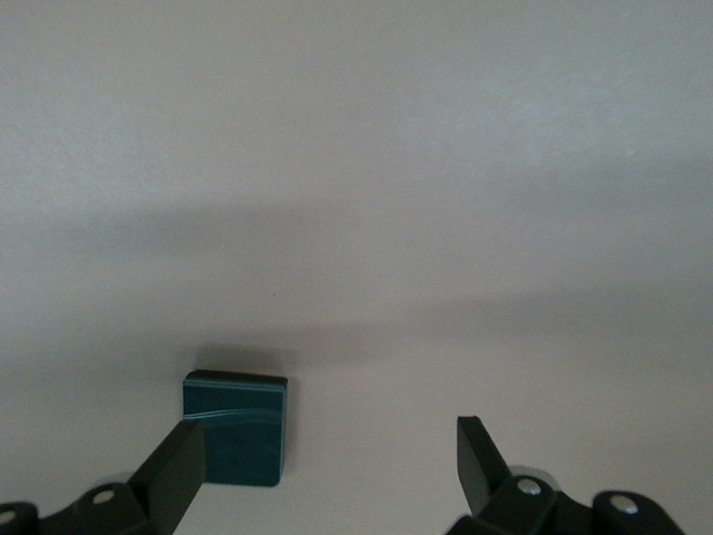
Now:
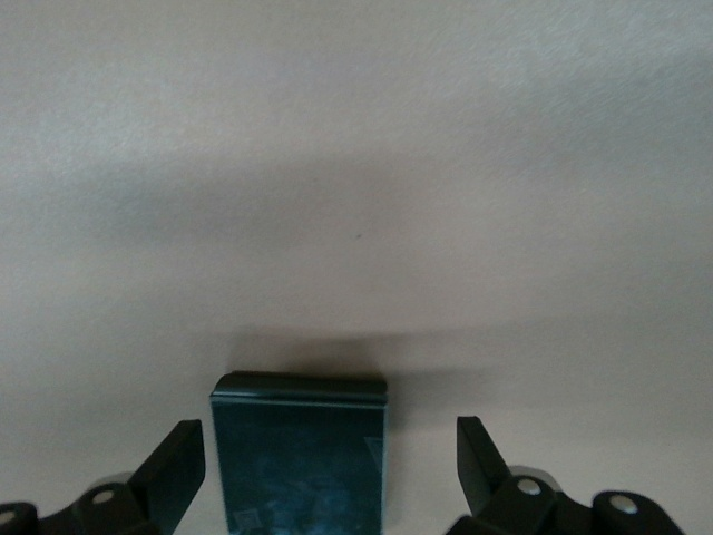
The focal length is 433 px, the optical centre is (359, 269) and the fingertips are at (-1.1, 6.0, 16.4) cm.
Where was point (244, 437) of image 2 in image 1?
[211, 420]
